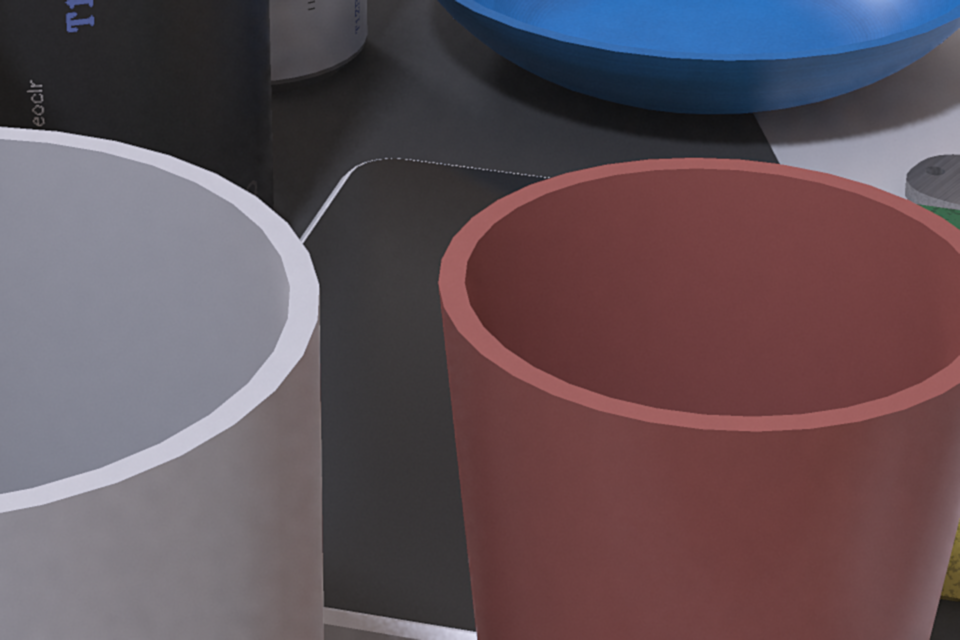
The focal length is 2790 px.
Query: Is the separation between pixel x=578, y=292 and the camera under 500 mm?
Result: yes
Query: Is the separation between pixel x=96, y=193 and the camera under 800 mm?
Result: yes
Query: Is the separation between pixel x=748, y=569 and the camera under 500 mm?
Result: yes
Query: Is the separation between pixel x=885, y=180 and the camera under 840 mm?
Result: yes
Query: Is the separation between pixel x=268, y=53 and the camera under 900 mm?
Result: yes
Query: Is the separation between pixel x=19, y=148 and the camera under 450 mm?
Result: yes
